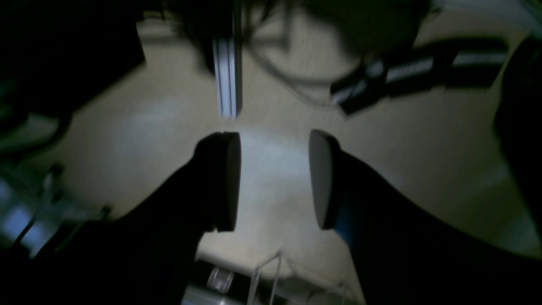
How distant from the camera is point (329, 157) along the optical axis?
0.088 m
